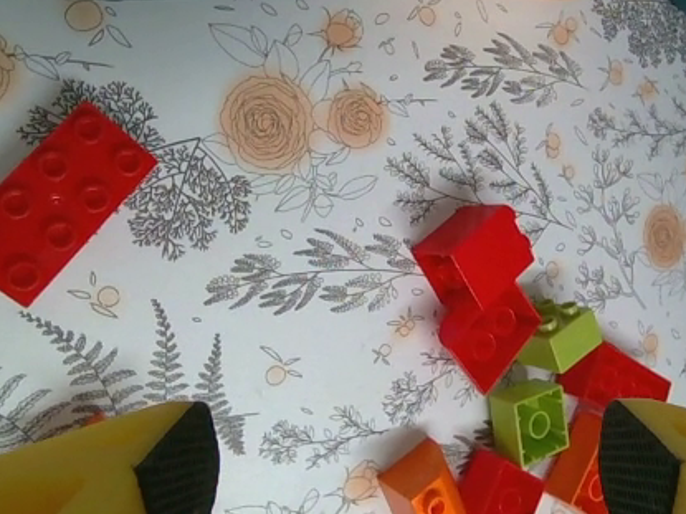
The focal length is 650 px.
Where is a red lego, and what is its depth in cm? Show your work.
Location: (38, 217)
Edges: (13, 172), (87, 240)
Span in the image = √((87 - 13)² + (240 - 172)²) = 100 px
Physical span ≈ 3.1 cm
Depth = focal length · physical span / span in the image = 650 · 3.1 / 100 = 20.1 cm
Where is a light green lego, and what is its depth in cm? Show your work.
Location: (528, 412)
Edges: (524, 383), (534, 461)
Span in the image = √((534 - 524)² + (461 - 383)²) = 79 px
Physical span ≈ 3.7 cm
Depth = focal length · physical span / span in the image = 650 · 3.7 / 79 = 30.4 cm
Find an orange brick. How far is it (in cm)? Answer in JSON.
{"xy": [420, 491], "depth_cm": 26.7}
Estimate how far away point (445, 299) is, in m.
0.30
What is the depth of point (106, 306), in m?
0.23
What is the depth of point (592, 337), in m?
0.32
